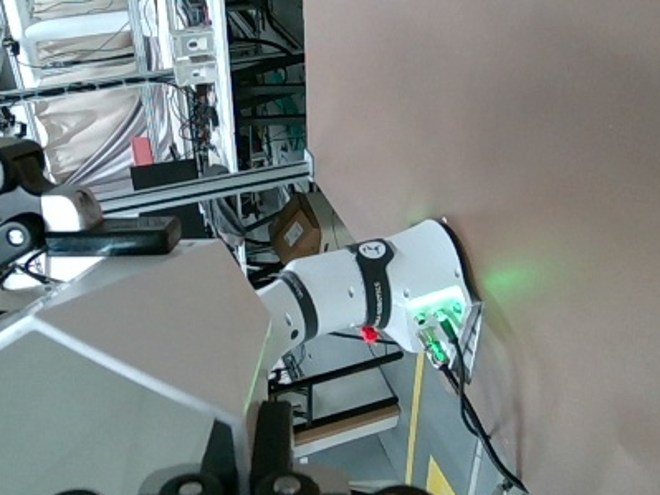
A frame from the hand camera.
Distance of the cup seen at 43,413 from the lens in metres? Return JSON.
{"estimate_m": 0.171}
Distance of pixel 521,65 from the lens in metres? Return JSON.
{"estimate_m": 0.716}
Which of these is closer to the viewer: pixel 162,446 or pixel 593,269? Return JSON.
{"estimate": "pixel 162,446"}
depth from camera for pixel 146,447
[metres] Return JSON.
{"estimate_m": 0.191}
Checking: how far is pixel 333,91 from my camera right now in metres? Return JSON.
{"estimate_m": 1.360}
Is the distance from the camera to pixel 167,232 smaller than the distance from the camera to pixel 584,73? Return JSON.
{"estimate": true}
